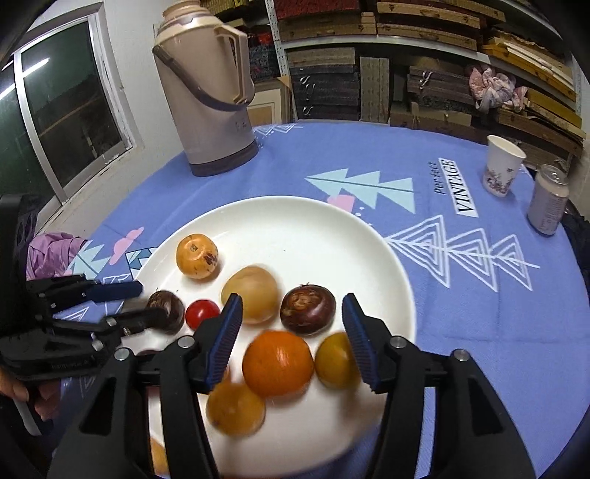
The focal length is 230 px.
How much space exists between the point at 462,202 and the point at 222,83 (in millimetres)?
429

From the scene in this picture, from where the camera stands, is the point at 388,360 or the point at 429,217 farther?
the point at 429,217

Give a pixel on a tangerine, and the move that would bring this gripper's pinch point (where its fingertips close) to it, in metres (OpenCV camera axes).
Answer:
[277,363], offset (-0.009, 0.032, -0.013)

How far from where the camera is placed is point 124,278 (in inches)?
9.90

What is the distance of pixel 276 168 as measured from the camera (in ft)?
1.25

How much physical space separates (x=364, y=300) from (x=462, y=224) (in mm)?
174

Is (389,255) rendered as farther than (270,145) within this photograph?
No

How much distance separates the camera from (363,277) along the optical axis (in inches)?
7.26

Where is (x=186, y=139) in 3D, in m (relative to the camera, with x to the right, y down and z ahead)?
(-0.207, -0.204, 0.377)

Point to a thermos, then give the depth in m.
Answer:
(205,92), 0.288 m

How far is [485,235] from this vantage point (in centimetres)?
20.1

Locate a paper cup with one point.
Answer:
(501, 166)

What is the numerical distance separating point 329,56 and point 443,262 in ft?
4.08

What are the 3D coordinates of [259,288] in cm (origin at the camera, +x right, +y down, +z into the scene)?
(-2.3, 3.3, 15.9)

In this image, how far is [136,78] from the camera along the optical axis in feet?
2.74

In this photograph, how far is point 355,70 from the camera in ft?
2.98

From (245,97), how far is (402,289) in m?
0.40

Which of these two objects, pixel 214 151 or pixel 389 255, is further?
pixel 214 151

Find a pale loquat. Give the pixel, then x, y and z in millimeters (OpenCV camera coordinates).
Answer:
[251,293], at (-28, 36, 156)

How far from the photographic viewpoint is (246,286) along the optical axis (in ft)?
0.52

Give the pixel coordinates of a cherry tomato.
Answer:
[200, 314]

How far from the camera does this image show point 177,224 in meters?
0.31
